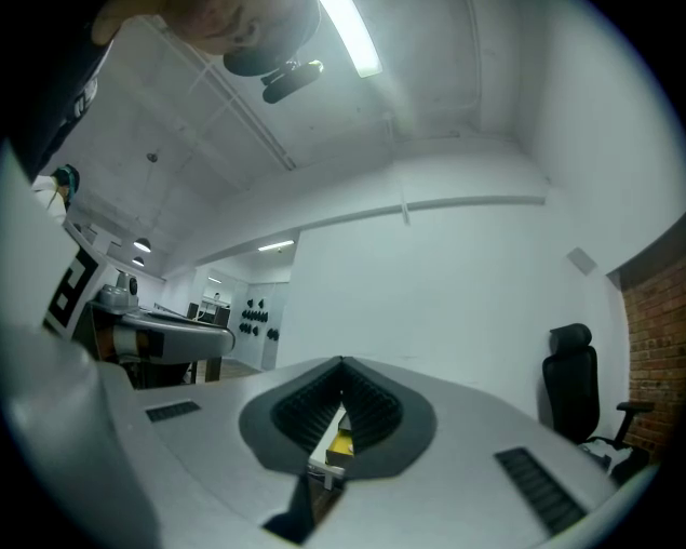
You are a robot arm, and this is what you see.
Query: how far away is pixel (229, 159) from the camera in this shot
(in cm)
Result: roughly 196.9 cm
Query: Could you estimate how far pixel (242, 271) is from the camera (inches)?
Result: roughly 151.1 in
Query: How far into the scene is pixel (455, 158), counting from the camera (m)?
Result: roughly 1.086 m
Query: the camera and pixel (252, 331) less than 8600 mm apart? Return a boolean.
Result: true
